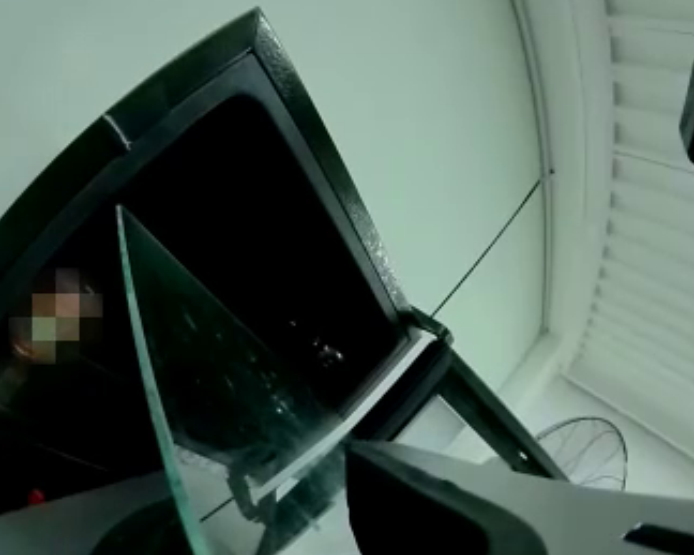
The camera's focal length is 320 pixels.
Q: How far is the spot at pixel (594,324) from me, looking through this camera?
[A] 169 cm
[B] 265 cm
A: B
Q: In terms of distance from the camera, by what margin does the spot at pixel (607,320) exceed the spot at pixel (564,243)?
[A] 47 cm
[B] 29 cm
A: A
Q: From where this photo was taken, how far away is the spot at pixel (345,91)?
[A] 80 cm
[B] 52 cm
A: A
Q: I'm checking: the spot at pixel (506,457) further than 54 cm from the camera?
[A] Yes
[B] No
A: B
